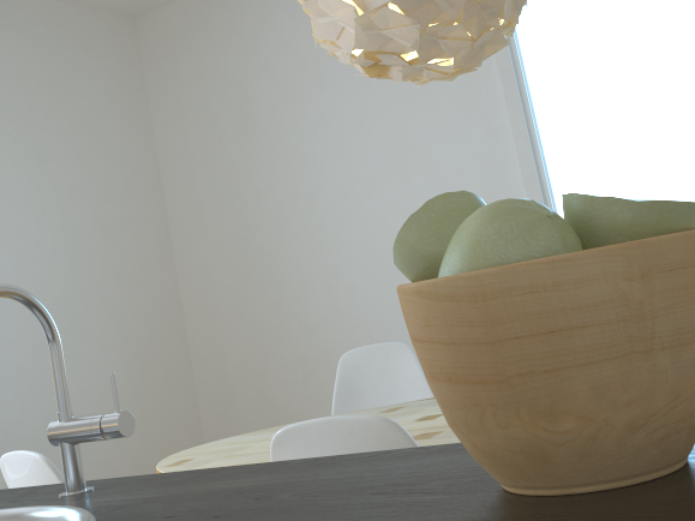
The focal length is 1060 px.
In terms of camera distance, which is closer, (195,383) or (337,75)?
(337,75)

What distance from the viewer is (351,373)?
12.8ft

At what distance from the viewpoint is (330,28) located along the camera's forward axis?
8.66ft

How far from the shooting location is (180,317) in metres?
5.32

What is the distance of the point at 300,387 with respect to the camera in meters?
5.04

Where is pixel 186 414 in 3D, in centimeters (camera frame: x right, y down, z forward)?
(-78, 74, 524)

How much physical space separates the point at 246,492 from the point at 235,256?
14.1 ft

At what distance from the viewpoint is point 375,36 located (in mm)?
2568

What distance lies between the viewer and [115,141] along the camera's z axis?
16.7 ft

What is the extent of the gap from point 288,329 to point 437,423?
2265 millimetres

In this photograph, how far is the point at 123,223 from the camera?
5053 millimetres

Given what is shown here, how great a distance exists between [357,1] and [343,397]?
1.74 metres

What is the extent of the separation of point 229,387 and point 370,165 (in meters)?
1.31

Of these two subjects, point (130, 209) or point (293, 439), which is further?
point (130, 209)

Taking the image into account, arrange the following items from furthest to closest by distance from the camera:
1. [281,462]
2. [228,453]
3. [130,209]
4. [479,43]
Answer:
[130,209], [228,453], [479,43], [281,462]

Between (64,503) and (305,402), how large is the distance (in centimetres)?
402

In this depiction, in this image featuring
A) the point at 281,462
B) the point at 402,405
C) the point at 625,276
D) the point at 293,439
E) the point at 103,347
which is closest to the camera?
the point at 625,276

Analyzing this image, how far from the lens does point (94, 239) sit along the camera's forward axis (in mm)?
4862

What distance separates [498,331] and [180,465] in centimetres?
243

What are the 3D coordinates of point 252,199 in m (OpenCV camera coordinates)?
(-0.46, -0.29, 5.10)

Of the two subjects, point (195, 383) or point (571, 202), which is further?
point (195, 383)

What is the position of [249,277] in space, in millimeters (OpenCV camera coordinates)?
(-474, 81, 5138)

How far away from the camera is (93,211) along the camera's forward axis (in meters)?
4.89
